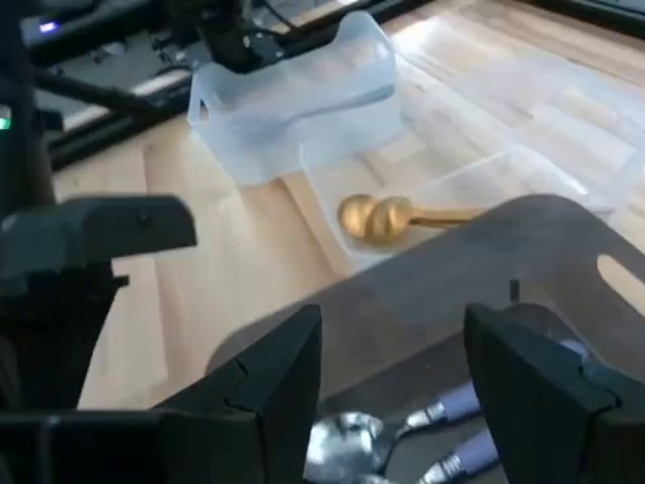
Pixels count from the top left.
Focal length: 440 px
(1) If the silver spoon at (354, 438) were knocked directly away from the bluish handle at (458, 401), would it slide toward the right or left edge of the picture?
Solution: left
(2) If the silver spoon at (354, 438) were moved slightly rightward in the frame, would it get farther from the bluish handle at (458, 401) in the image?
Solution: no
